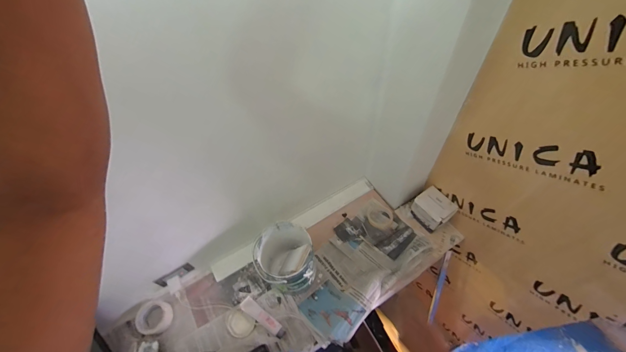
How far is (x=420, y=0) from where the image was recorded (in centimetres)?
58.6

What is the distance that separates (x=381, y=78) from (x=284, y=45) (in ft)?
0.970

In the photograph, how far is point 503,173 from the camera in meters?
0.809

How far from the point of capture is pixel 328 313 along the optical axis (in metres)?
0.888

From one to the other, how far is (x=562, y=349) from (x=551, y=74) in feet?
6.260

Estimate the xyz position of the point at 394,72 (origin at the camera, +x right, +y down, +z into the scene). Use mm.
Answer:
(222, -281, 747)

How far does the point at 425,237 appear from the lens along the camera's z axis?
1.037 metres

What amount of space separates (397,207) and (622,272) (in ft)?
1.999

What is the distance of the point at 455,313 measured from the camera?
1.540 metres

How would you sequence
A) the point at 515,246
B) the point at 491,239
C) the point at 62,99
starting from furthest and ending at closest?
the point at 491,239, the point at 515,246, the point at 62,99

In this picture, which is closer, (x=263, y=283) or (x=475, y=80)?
(x=475, y=80)

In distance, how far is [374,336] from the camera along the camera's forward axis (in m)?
1.495

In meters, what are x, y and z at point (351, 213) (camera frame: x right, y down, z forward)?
(0.156, 0.150, 1.115)

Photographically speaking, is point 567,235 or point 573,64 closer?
point 573,64

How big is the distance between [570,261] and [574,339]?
152.8 cm

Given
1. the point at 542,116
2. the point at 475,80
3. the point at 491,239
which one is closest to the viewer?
the point at 542,116

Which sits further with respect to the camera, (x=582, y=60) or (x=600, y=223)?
(x=600, y=223)

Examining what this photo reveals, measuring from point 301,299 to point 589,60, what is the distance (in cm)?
93.8

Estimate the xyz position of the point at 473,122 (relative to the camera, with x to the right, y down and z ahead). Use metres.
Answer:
(0.449, -0.150, 0.769)

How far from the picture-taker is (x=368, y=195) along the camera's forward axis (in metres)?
1.173

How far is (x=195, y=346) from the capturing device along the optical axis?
86.7 centimetres

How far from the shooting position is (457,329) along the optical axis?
1.548m

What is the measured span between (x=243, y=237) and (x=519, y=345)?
5.711ft
